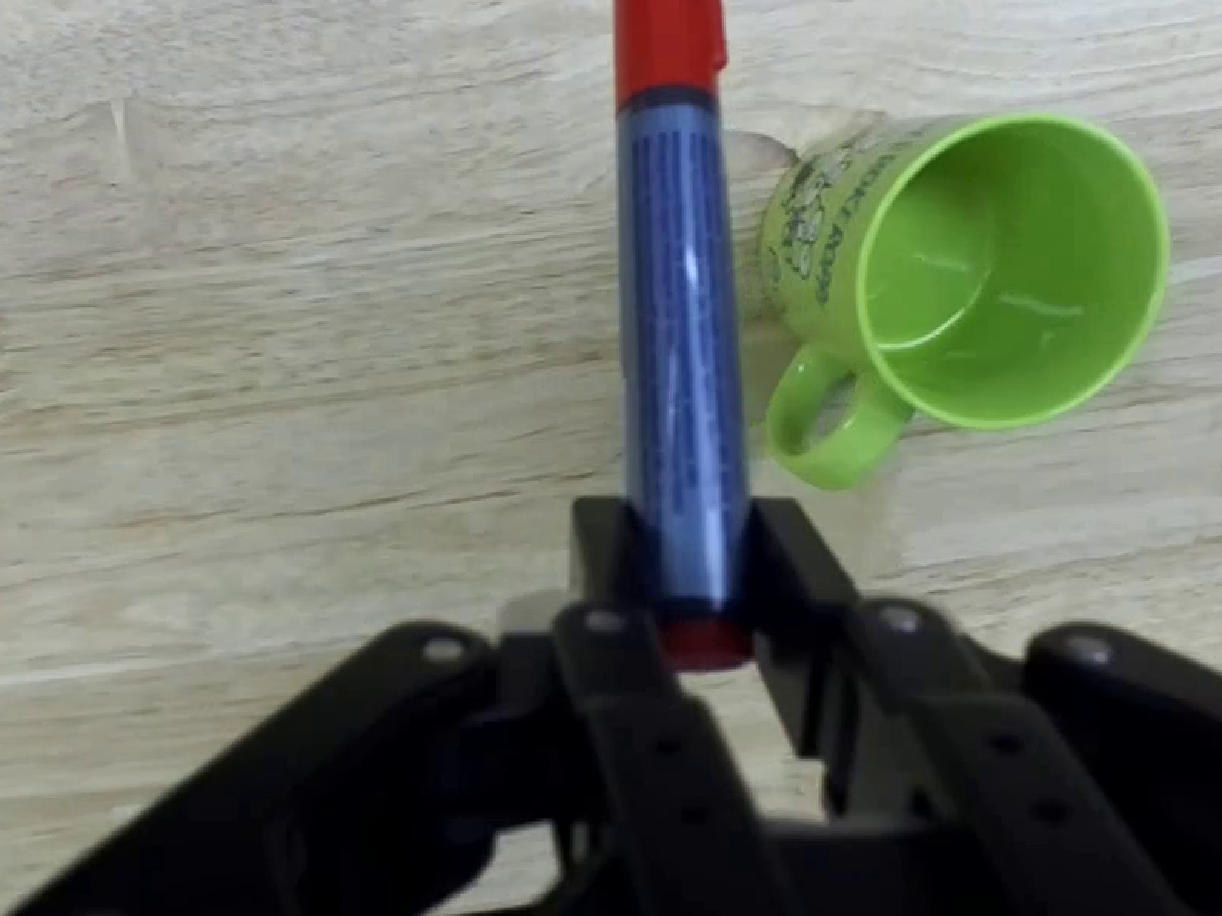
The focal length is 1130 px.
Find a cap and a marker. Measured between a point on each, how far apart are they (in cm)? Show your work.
Cap: pixel (663, 17), depth ≈ 18.4 cm
Marker: pixel (684, 315), depth ≈ 16.7 cm
Offset across the image ≈ 5.1 cm
Depth offset = 18.4 − 16.7 = 1.7 cm
Distance = √(offset across the image² + depth offset²) = √(5.1² + 1.7²) = 5.4 cm
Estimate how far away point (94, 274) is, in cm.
38.5
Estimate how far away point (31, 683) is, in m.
0.423
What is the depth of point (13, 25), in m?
0.363
